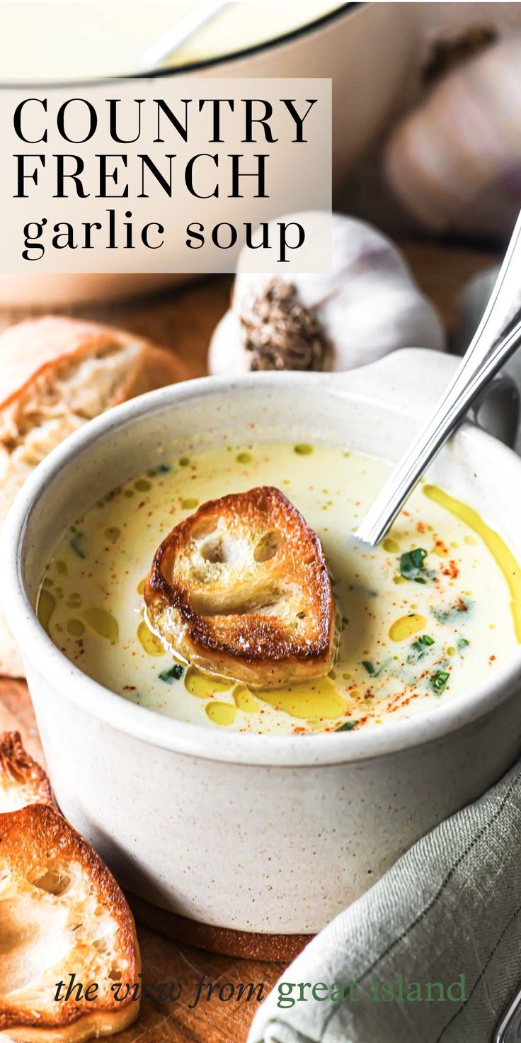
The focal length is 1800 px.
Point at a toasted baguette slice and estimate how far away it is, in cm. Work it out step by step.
Location: (245, 590)
Edge pixels: (191, 515), (307, 678)
Apparent span = √((307 - 191)² + (678 - 515)²) = 200 px
True span ≈ 4.6 cm
Distance = focal length · true span / apparent span = 1800 · 4.6 / 200 = 41.4 cm
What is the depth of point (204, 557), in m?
0.422
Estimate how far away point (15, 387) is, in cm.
50.0
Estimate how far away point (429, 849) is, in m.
0.388
